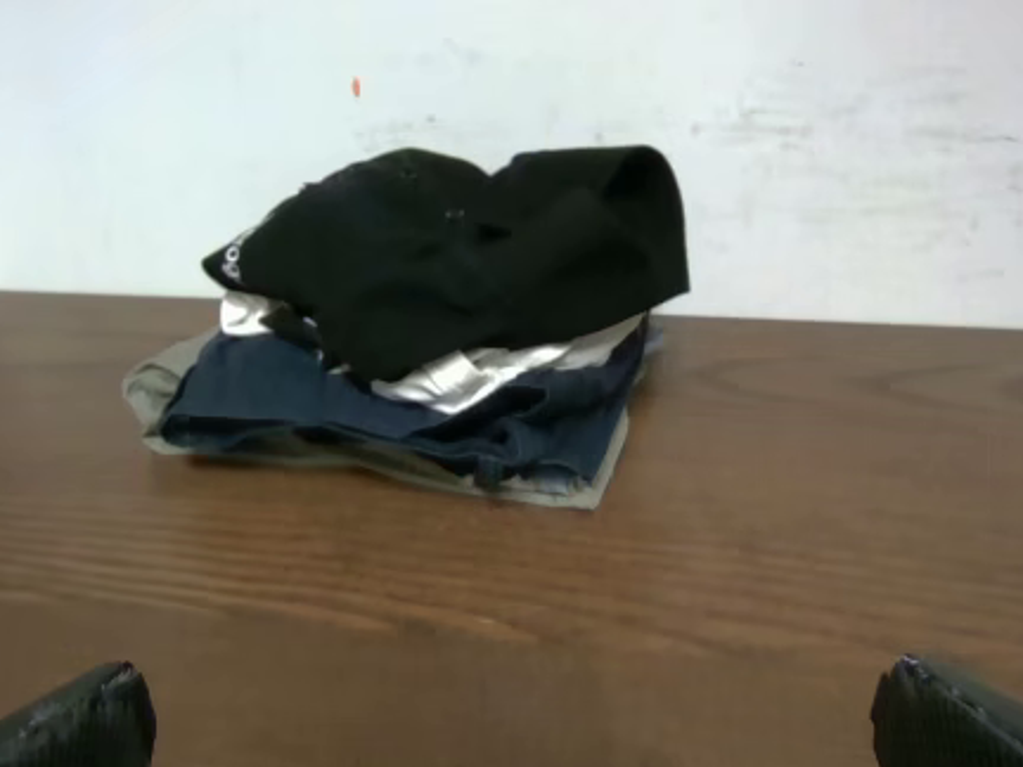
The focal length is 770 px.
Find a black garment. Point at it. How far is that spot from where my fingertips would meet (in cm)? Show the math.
Where the fingertips would meet: pixel (509, 699), depth ≈ 9.5 cm
Black garment: pixel (434, 259), depth ≈ 37.9 cm
Forward = object depth - fingertip depth = 37.9 - 9.5 = 28.4 cm
Right of the fingertips ≈ -4.0 cm
Down from the fingertips ≈ -11.6 cm
Distance = √(forward² + right² + down²) = √(28.4² + (-4.0)² + (-11.6)²) = 30.9 cm
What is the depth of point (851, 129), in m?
0.53
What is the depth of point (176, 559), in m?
0.37
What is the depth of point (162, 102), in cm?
57.5
